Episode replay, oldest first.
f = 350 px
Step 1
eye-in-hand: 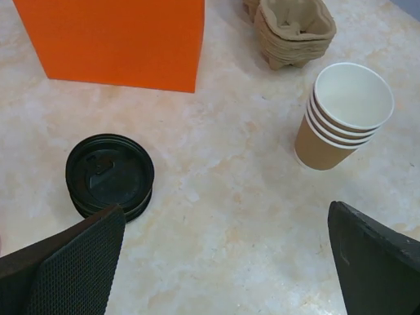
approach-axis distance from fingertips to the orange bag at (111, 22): 30.9 centimeters
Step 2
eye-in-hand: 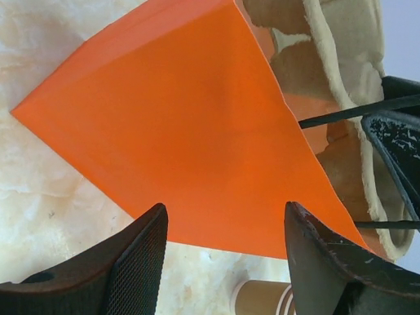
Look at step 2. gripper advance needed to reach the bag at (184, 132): 8.2 centimeters
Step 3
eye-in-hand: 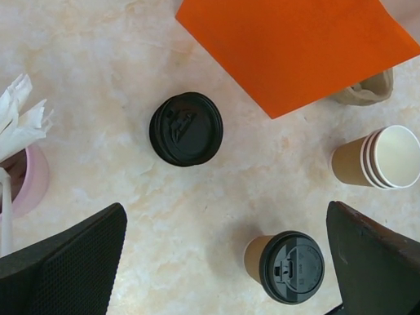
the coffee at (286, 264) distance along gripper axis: 10.3 centimeters
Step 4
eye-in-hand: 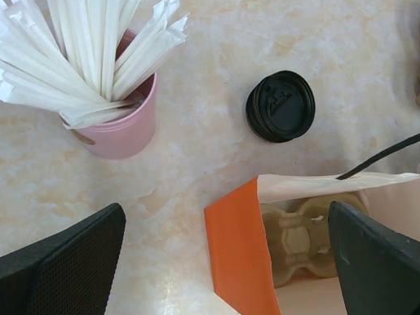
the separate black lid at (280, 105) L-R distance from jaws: Right 7.5 centimeters
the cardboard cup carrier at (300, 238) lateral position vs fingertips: Right 9.5 centimeters
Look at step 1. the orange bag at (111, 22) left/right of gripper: Left
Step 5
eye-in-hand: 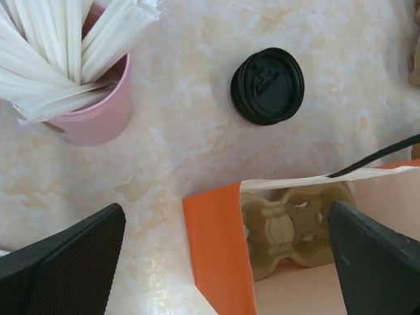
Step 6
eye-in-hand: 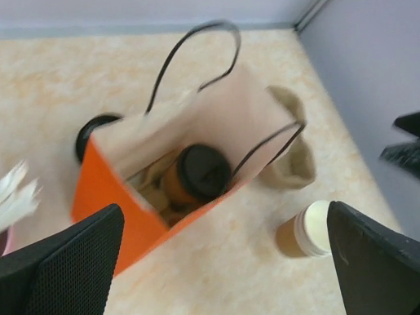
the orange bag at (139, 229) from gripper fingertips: 21.1 centimeters
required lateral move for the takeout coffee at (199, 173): Left
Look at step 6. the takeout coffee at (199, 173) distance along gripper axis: 23.6 centimeters
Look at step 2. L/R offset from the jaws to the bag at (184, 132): Left 2.7 centimeters
